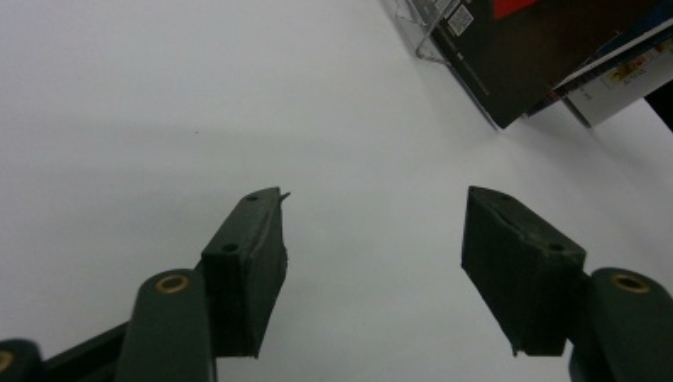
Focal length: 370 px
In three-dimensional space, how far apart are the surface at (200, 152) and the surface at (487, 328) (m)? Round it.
Approximately 0.15 m.
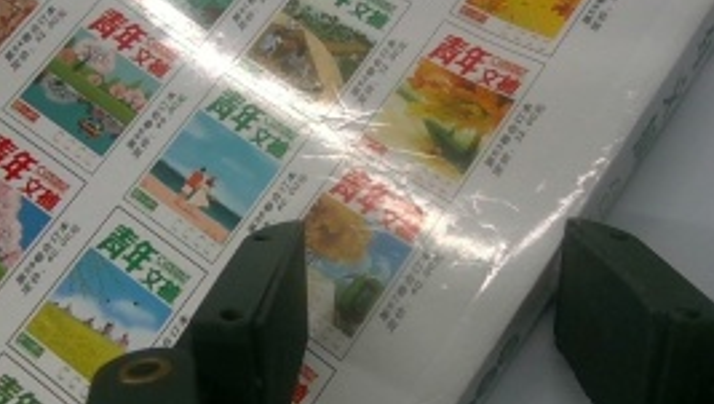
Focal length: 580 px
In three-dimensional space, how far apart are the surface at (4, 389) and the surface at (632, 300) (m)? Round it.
Approximately 0.11 m.
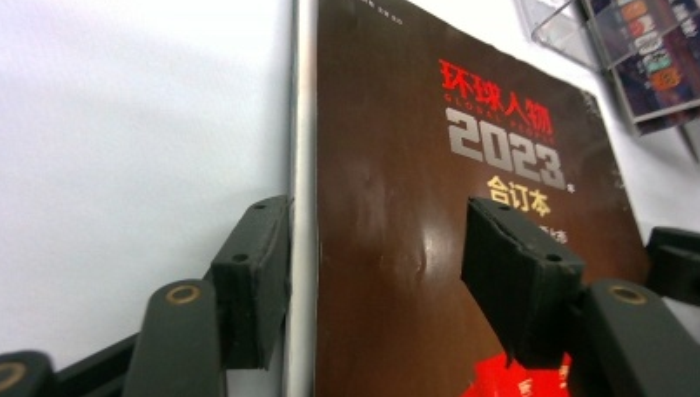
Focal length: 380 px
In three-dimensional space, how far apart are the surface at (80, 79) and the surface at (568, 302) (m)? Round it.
Approximately 0.12 m.
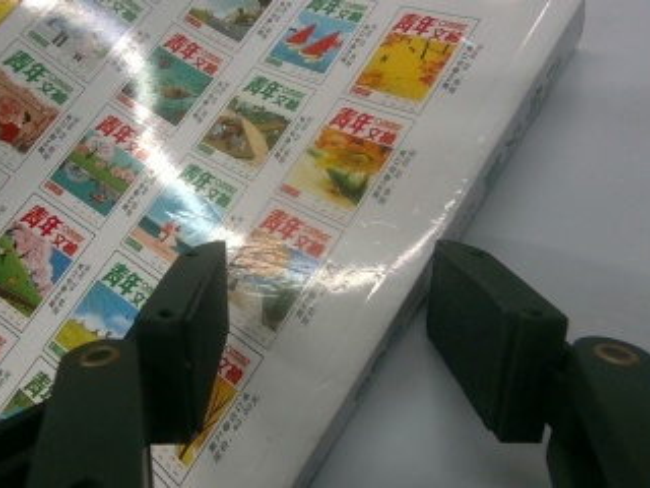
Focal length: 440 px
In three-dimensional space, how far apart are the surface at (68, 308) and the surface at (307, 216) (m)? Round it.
Approximately 0.07 m.
